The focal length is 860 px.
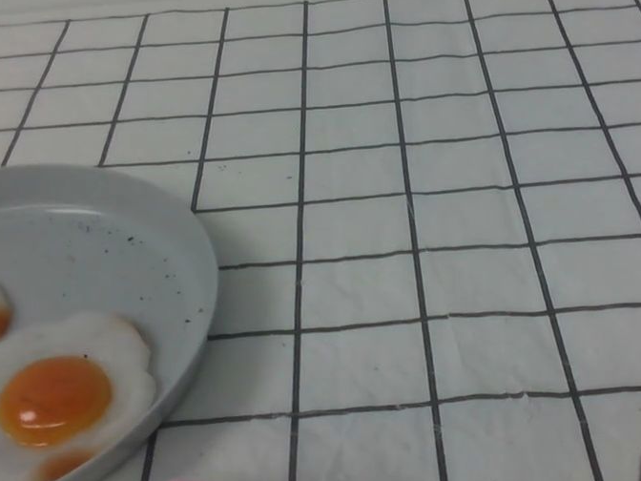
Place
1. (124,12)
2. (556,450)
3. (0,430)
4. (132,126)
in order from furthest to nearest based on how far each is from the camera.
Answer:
(124,12)
(132,126)
(0,430)
(556,450)

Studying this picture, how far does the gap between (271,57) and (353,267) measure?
18.3 cm

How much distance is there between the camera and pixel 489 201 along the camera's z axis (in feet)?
1.208

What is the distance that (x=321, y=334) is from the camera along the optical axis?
32.0cm

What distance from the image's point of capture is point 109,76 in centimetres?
48.7

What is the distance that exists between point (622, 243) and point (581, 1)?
212mm

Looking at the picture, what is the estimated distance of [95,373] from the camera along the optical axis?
11.95 inches

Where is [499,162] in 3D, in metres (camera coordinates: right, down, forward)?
(0.081, -0.035, 0.388)

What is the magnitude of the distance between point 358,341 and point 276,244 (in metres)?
0.067

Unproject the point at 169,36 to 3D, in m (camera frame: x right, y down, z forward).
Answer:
(-0.087, -0.117, 0.516)

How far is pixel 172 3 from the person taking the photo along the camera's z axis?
1.803ft

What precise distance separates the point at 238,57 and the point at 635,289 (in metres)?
0.264

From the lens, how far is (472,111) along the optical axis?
16.63 inches

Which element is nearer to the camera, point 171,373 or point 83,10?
point 171,373

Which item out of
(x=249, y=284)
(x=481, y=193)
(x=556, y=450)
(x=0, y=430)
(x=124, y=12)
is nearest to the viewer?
(x=556, y=450)

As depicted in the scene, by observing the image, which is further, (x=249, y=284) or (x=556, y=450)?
(x=249, y=284)

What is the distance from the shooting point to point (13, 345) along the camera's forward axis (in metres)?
0.320

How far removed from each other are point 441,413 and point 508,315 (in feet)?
0.172

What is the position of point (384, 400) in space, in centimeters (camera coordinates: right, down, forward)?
(2.2, 5.5, 29.2)

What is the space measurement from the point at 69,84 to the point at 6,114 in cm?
3.7

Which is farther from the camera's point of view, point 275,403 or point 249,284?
point 249,284

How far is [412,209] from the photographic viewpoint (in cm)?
36.9

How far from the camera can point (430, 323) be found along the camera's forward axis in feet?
1.042
